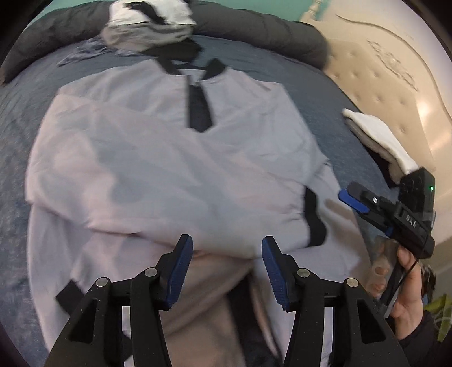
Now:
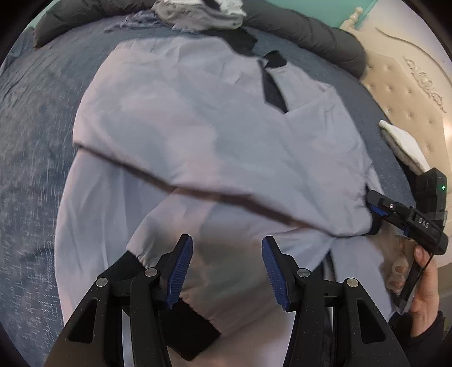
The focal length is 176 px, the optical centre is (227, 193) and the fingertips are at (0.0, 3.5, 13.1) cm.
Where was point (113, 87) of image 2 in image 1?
[48, 143]
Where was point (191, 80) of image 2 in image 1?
[110, 120]
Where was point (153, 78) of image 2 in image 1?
[78, 127]
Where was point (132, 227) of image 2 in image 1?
[74, 259]
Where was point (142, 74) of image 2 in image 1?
[69, 125]
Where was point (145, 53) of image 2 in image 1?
[76, 97]
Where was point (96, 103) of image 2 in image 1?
[37, 162]
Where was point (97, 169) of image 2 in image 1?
[45, 219]
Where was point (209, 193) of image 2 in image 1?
[115, 233]
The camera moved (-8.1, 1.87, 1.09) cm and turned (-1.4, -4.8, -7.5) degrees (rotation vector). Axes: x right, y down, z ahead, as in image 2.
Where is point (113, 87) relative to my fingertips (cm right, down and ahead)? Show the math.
In image 1: (48, 143)
Lens distortion: too large to triangulate
Estimated depth ≈ 13.6 cm
Right of the camera ≈ -12.5 cm
Down from the camera ≈ -11.7 cm
Offset = (right, down, depth) - fingertips = (-12.5, -11.7, 13.6) - (0.0, 3.5, 13.1) = (-12.5, -15.2, 0.5) cm
If I closed now, would that point be between the fingertips? no
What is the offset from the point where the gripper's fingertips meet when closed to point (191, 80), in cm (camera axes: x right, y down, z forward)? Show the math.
In image 1: (110, 120)
Lens distortion: too large to triangulate
Estimated depth ≈ 18.1 cm
Right of the camera ≈ -4.4 cm
Down from the camera ≈ -13.9 cm
Offset = (right, down, depth) - fingertips = (-4.4, -13.9, 18.1) - (0.0, 3.5, 13.1) = (-4.4, -17.4, 5.0) cm
If I closed now, would that point be between the fingertips? no
